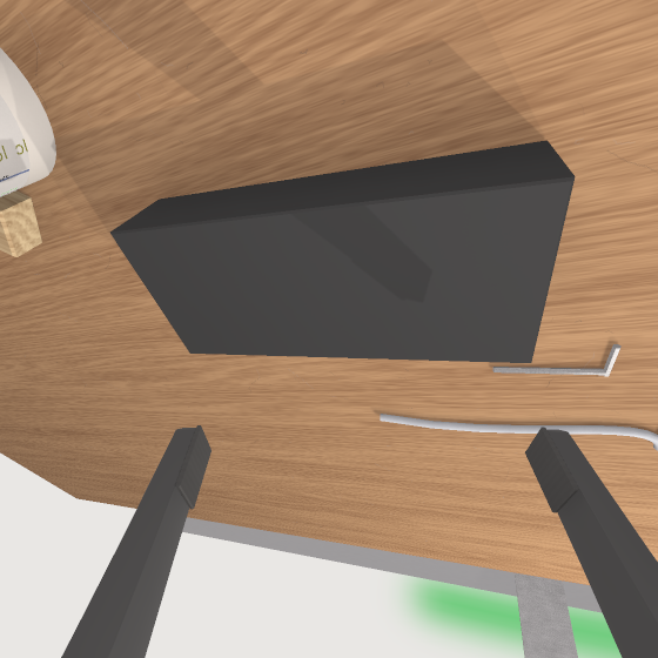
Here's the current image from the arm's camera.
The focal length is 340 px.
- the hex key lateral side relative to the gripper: right
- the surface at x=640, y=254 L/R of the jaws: right
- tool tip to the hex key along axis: 6.3 cm
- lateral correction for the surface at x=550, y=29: right
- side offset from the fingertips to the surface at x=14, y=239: 18.7 cm to the left
